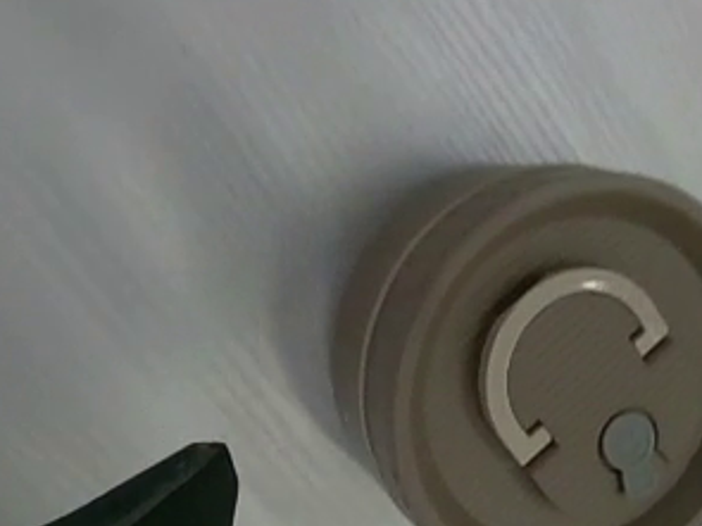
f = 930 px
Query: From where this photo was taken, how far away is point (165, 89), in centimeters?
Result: 25.6cm.
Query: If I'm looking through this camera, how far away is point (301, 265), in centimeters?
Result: 27.3cm.
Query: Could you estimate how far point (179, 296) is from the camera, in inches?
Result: 10.4in.
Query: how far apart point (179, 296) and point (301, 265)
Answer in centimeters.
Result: 3.5cm.
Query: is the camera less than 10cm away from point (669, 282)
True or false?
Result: False.
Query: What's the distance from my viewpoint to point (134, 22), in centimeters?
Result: 25.2cm.
